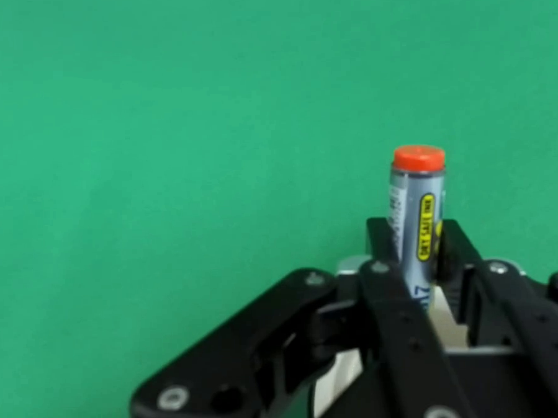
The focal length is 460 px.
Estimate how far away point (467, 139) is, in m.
0.304
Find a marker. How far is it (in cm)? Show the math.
Position in the image: (418, 165)
Edge pixels: (390, 225), (440, 228)
Size in the image = sqrt((440 - 390)^2 + (228 - 225)^2) = 50 px
Physical size: about 1.7 cm
Depth = focal length * physical size / size in the image = 460 * 1.7 / 50 = 15.6 cm
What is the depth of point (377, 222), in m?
0.162
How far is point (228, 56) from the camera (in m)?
0.339
